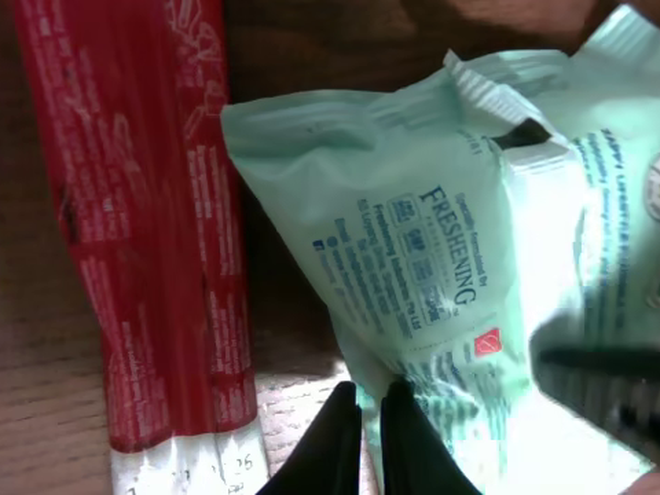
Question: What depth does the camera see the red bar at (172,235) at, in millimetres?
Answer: I'd say 78 millimetres.

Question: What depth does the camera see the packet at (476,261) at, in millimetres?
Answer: I'd say 67 millimetres.

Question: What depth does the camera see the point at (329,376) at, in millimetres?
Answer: I'd say 102 millimetres.

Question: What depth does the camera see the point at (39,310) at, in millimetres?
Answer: I'd say 86 millimetres.

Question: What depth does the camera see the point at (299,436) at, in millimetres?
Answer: I'd say 106 millimetres.

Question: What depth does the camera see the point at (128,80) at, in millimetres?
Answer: I'd say 68 millimetres.

